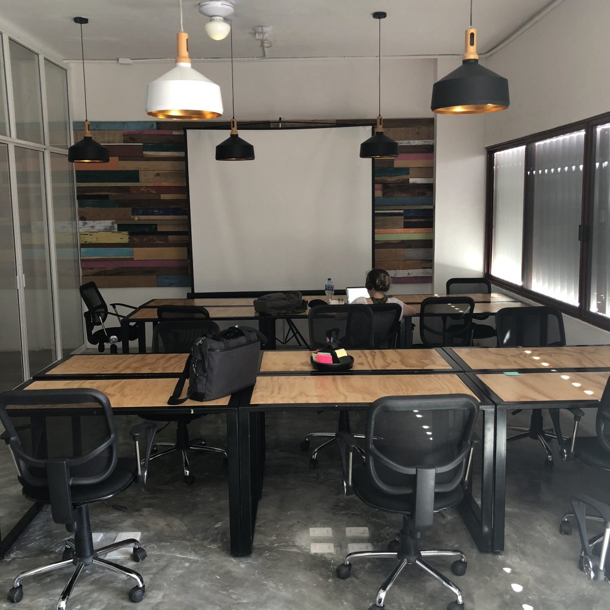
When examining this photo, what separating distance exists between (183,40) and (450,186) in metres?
5.12

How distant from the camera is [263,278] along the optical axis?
787 cm

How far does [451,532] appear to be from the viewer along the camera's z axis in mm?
3400

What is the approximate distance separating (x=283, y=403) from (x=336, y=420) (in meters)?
2.25

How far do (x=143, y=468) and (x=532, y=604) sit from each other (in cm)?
184

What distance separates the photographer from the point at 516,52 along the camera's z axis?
20.3ft

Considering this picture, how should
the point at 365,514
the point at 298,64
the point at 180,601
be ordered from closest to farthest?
1. the point at 180,601
2. the point at 365,514
3. the point at 298,64

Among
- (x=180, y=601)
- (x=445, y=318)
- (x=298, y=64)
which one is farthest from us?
(x=298, y=64)

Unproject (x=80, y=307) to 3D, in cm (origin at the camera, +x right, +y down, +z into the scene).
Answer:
(-279, 3, 794)

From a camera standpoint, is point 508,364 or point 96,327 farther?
point 96,327

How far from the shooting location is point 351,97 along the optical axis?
762 centimetres

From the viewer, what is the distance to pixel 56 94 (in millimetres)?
7168

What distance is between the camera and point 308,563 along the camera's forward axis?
3105 mm

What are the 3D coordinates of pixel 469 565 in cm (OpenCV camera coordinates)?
(79, 126, 308)

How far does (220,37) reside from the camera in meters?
5.54

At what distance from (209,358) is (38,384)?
1.08 metres

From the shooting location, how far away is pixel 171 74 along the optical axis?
289cm

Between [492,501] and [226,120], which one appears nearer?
[492,501]

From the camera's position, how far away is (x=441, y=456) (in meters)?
2.64

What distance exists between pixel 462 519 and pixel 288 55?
555 centimetres

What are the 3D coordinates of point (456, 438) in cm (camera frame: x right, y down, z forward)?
(63, 56, 265)

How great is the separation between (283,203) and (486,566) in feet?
17.7

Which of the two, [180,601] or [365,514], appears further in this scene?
[365,514]
